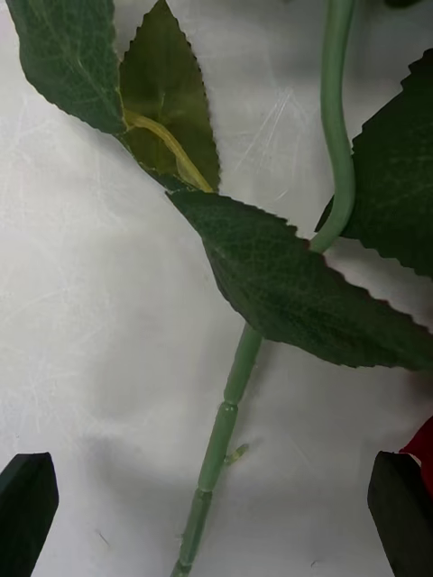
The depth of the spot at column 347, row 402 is 11 cm.
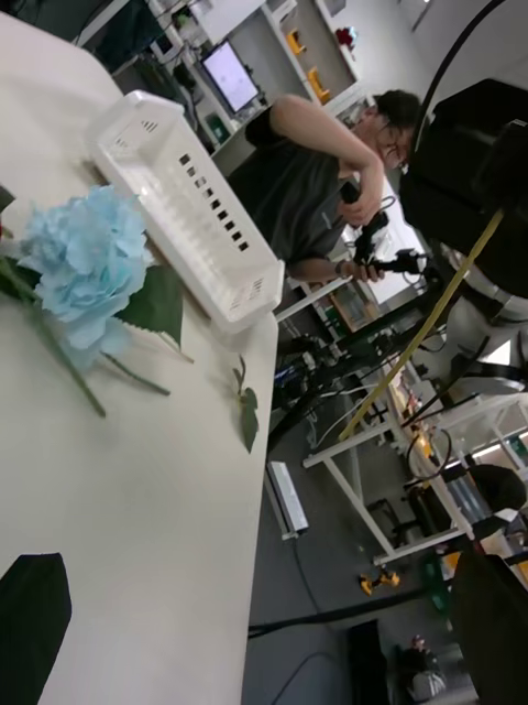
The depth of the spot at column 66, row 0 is 246 cm.
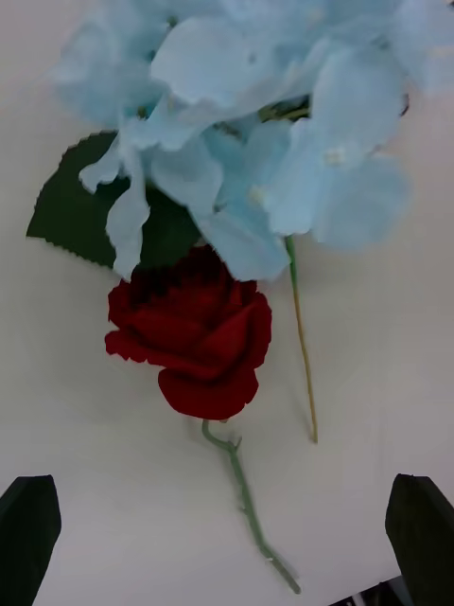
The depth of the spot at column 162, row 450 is 25 cm.
